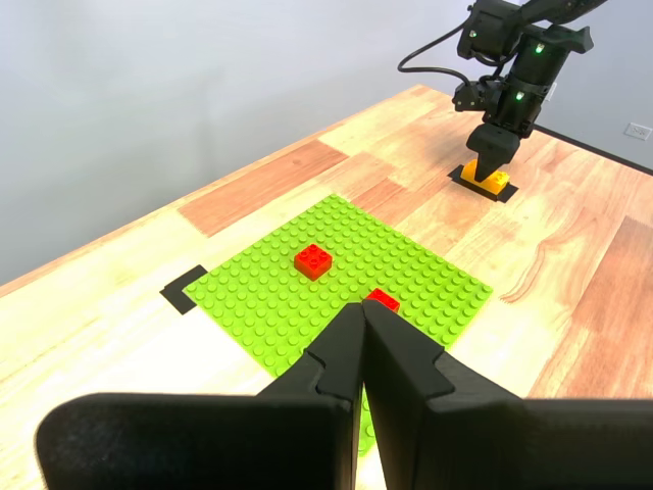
* **pixel (x=198, y=247) camera range:** 19 inches.
* **the baseplate at (x=255, y=296) depth:** 17 inches.
* **farthest of the yellow brick at (x=490, y=181) and pixel (x=509, y=333):** The yellow brick at (x=490, y=181).
* **pixel (x=506, y=333) z-depth:** 17 inches.
* **pixel (x=596, y=30) z-depth:** 82 inches.
* **camera depth of pixel (x=358, y=91):** 63 inches.
